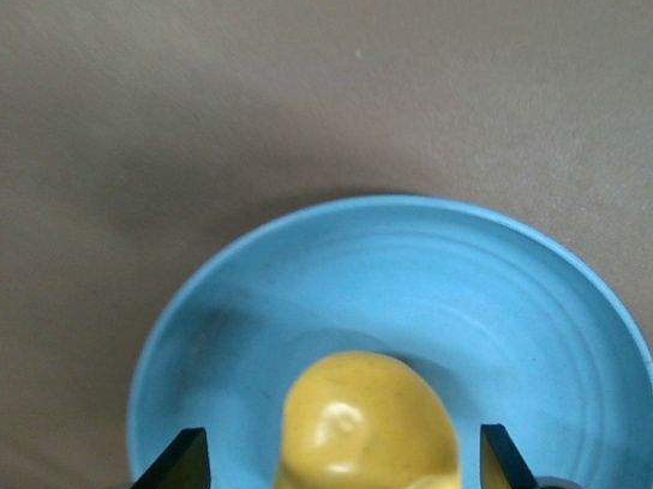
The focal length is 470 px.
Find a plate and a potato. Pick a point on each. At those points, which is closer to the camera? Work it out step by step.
Plate: at (508, 319), depth ~ 17.5 cm
Potato: at (364, 454), depth ~ 13.9 cm
Depths: 13.9 < 17.5
Closer to the camera: potato
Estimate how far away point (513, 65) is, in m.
0.165
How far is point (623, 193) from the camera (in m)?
0.173
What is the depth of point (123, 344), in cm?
19.0
